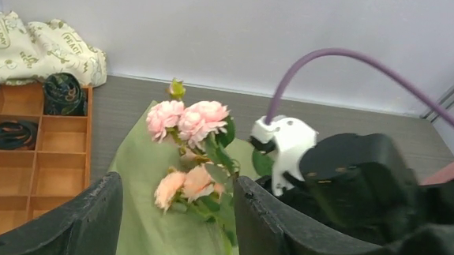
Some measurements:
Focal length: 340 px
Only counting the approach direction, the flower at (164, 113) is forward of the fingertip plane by 25 cm.
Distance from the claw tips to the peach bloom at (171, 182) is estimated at 43 cm.
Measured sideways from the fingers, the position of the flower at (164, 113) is 2 cm to the left.
